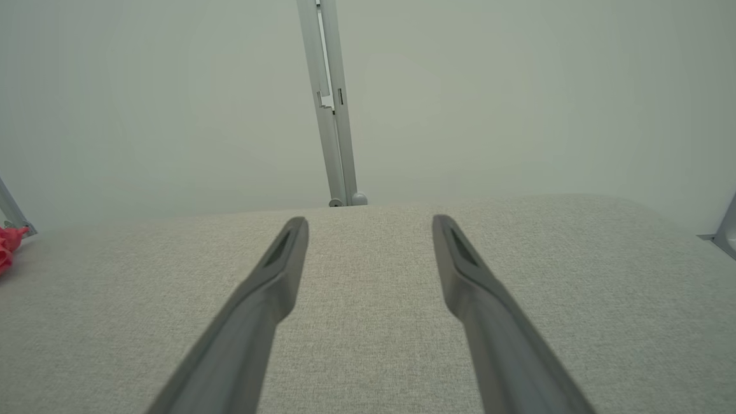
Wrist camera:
Prompt: does the spot at column 288, row 246 sit further than 6 cm away from the lens
Options: No | Yes
Response: Yes

Prompt: The spot at column 410, row 328 is how far from the spot at column 108, row 8?
Options: 86.8 cm | 549.2 cm | 160.5 cm | 296.9 cm
Response: 86.8 cm

Prompt: depth from camera for the spot at column 410, row 328
Options: 26.7 cm | 15.1 cm
Response: 26.7 cm

